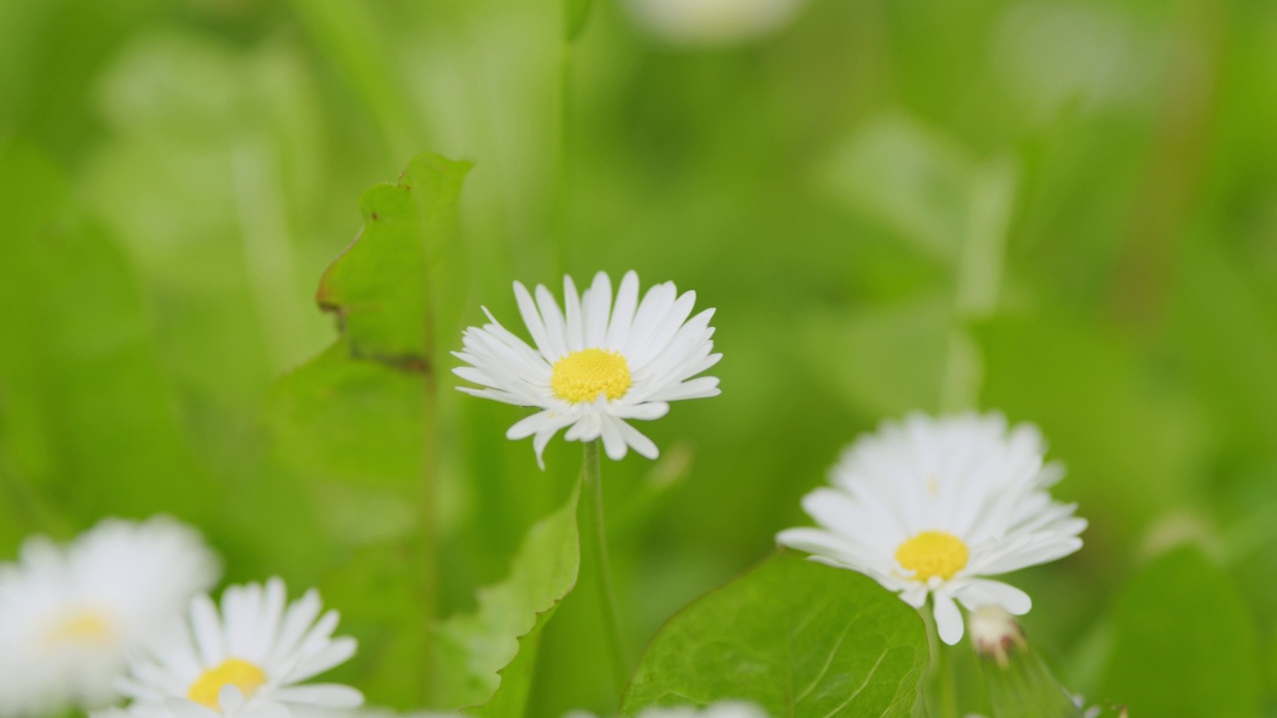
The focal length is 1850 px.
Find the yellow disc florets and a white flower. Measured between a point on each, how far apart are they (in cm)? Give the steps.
Yellow disc florets: at (224, 678), depth ~ 14.2 cm
White flower: at (943, 514), depth ~ 14.4 cm
Offset across the image ~ 5.7 cm
Depth offset = 14.4 - 14.2 = 0.2 cm
Total distance = sqrt(offset across the image**2 + depth offset**2) = sqrt(5.7**2 + 0.2**2) = 5.7 cm
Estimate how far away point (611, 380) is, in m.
0.14
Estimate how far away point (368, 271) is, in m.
0.15
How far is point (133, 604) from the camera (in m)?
0.18
